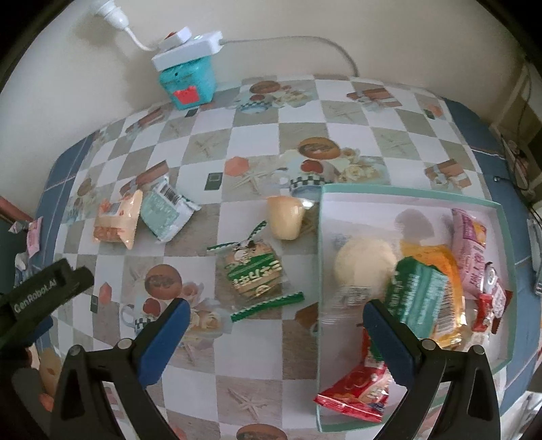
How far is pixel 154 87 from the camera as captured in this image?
0.291 meters

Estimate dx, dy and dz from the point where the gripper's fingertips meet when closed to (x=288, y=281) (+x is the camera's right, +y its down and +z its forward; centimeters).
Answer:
(1.2, 0.4, 6.5)

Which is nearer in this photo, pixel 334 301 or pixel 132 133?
pixel 334 301

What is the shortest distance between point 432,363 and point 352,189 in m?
0.170

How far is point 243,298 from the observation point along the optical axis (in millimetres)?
192

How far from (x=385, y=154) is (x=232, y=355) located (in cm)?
29.5

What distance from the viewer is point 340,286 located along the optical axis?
150 mm

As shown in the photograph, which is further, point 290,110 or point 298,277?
point 290,110

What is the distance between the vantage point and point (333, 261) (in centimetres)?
18.0

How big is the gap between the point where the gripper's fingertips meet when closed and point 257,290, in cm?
4.7

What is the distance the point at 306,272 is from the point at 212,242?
0.332 feet

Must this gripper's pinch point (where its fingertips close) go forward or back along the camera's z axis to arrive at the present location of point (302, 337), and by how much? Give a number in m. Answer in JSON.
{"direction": "forward", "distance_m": 0.047}

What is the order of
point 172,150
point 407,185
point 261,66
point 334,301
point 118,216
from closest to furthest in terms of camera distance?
point 334,301, point 118,216, point 407,185, point 172,150, point 261,66

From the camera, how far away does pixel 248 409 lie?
15.5cm

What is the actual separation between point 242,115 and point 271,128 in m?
0.059

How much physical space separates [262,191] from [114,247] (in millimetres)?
215

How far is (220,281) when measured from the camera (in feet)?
0.654

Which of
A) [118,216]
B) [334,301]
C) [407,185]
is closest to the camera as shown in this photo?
[334,301]

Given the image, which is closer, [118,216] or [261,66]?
[118,216]

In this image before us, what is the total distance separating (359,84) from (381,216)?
270mm

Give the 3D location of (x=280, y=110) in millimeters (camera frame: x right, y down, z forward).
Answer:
(8, -191, 269)

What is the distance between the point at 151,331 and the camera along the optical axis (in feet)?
0.230

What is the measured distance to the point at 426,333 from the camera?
11.1cm

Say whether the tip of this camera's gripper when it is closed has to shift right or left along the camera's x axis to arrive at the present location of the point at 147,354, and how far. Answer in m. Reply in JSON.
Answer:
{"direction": "left", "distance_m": 0.049}

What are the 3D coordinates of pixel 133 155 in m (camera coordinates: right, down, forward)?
(-0.241, -0.142, 0.276)

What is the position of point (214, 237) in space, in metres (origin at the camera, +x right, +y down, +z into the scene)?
(-0.064, -0.001, 0.215)

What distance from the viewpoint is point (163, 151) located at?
267 millimetres
